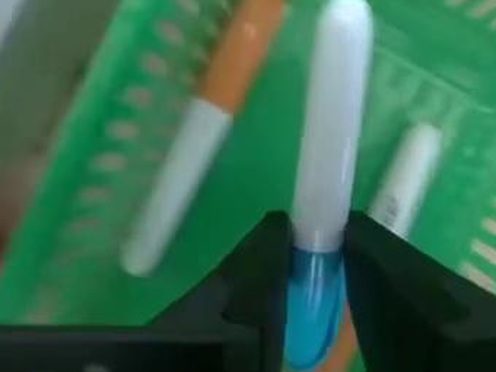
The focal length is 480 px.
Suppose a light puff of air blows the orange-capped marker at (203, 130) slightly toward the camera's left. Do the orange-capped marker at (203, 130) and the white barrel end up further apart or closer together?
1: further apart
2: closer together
1
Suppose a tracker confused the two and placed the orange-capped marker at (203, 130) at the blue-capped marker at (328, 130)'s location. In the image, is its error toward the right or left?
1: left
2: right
2
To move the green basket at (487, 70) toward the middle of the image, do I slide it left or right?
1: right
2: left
2
